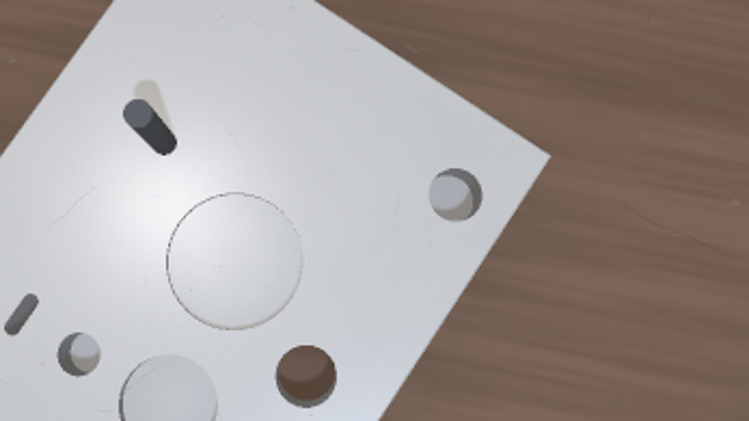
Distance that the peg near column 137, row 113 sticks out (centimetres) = 4.7 cm
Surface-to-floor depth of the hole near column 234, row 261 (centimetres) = 0.3 cm
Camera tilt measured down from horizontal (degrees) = 84°
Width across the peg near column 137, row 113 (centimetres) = 0.7 cm
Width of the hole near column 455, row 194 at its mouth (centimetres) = 1.5 cm
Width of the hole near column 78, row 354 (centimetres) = 1.2 cm
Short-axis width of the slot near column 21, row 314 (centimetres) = 0.4 cm
